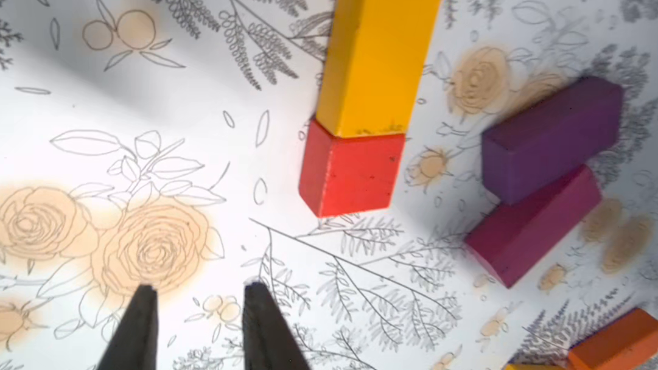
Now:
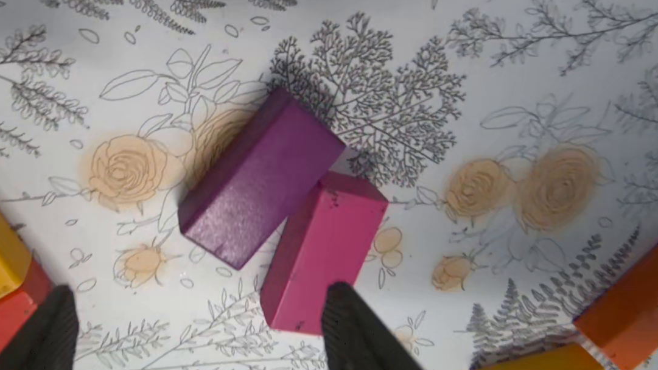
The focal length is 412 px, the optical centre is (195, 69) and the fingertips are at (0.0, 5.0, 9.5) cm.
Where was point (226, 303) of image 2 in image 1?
[443, 233]
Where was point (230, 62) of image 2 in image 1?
[582, 38]
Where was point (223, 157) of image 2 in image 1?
[529, 110]
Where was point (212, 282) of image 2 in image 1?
[450, 210]
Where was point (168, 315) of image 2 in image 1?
[408, 224]
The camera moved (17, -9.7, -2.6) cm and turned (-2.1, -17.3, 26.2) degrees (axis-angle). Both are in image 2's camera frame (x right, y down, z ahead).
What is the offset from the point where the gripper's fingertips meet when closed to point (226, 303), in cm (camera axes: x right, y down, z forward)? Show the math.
Match in image 1: (443, 233)
Lens distortion: small
Without the rotation = (443, 233) rotated by (2.1, 17.3, -26.2) degrees = (717, 67)
Shift in x = 717 - 226 = 491 px
Pixels from centre = 717 - 195 = 522 px
Depth = (focal length · move right - pixels from centre · move ahead) / shift = (412 · 17 - 522 · (-2.6)) / 491 = (7004 - (-1357.2)) / 491 = 8361.2 / 491 = 17.0 cm
Right of the camera ≈ 1.3 cm
Down from the camera ≈ 9.0 cm
Offset = (right, down, depth) - fingertips = (1.3, 9.0, 17.0) - (0.0, 5.0, 9.5) = (1.3, 4.0, 7.5) cm
Between the fingers? no
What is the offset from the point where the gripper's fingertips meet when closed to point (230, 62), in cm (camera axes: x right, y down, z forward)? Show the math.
Match in image 1: (582, 38)
Lens distortion: small
Without the rotation = (582, 38) rotated by (2.1, 17.3, -26.2) degrees = (830, -278)
Shift in x = 830 - 230 = 600 px
Pixels from centre = 830 - 195 = 635 px
Depth = (focal length · move right - pixels from centre · move ahead) / shift = (412 · 17 - 635 · (-2.6)) / 600 = (7004 - (-1651)) / 600 = 8655 / 600 = 14.4 cm
Right of the camera = (x - centre x) · depth / focal length = (230 - 195) · 14.4 / 412 = 1.2 cm
Down from the camera = (y - centre y) · depth / focal length = (62 - 69) · 14.4 / 412 = -0.2 cm
Offset = (right, down, depth) - fingertips = (1.2, -0.2, 14.4) - (0.0, 5.0, 9.5) = (1.2, -5.2, 4.9) cm
Between the fingers? no
